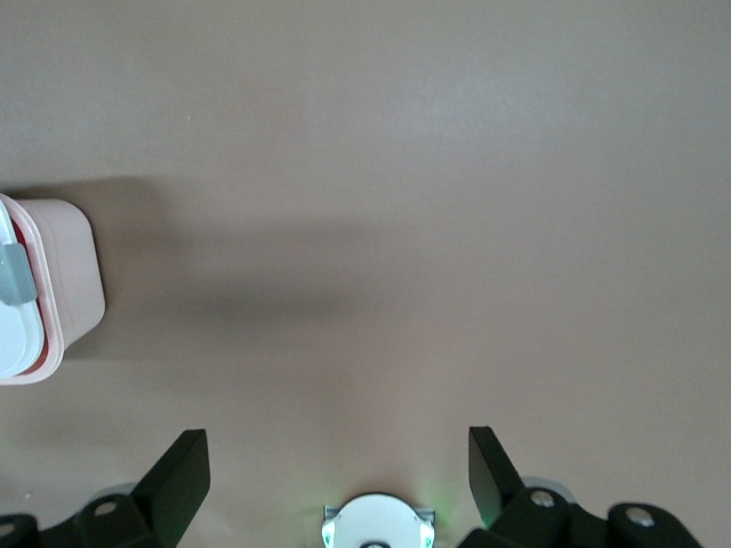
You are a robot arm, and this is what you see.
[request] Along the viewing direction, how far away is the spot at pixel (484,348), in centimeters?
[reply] 65.0 centimeters.
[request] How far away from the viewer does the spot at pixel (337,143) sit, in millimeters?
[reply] 583 millimeters.
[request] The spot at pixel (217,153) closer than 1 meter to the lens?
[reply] Yes.
